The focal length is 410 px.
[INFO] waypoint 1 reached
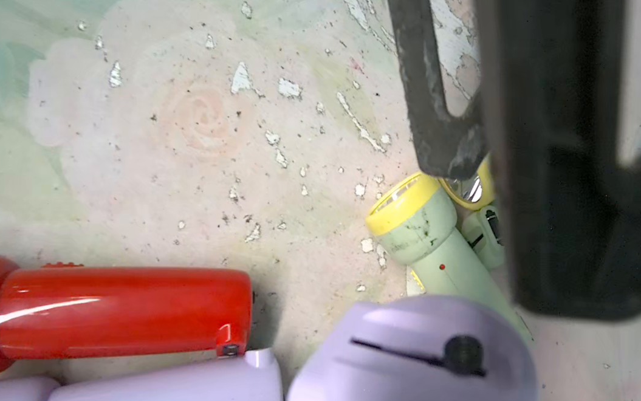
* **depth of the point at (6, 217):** 22.7 cm
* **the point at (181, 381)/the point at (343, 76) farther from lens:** the point at (343, 76)
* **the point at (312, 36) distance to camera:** 26.2 cm
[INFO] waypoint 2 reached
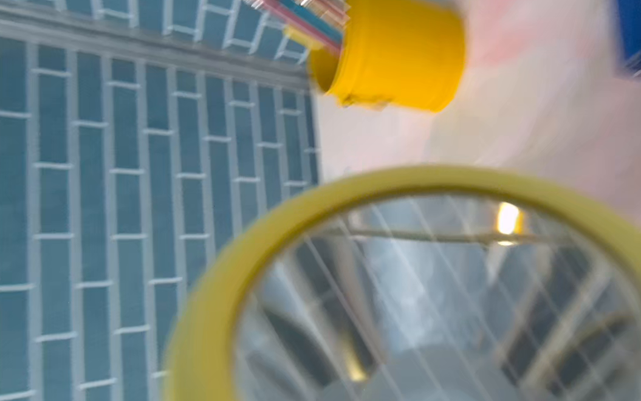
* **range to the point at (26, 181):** 67.6 cm
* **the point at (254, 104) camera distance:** 80.7 cm
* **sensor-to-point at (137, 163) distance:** 72.3 cm
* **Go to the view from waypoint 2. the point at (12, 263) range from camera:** 64.5 cm
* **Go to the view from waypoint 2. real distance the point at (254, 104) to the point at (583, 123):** 63.0 cm
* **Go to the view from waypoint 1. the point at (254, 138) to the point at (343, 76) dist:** 6.4 cm
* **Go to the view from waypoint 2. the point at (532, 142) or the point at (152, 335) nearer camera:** the point at (532, 142)
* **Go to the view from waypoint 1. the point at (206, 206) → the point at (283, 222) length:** 3.9 cm
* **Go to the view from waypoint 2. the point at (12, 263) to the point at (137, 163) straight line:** 19.4 cm
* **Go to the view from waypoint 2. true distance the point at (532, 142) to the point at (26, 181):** 66.0 cm
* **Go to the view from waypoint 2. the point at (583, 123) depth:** 25.2 cm
